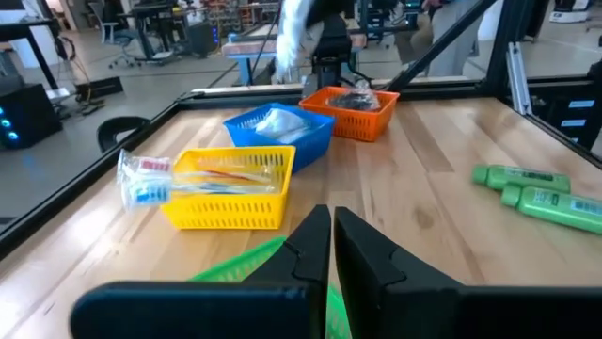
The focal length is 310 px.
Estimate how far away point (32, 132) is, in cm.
292.2
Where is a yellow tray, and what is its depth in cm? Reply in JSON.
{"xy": [198, 211], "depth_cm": 33.9}
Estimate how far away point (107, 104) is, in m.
3.496
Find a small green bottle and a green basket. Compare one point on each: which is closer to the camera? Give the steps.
Small green bottle: pixel (569, 210), depth: about 31.0 cm
Green basket: pixel (230, 271), depth: about 24.4 cm
Depths: 24.4 < 31.0
Answer: green basket
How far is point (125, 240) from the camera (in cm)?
35.6
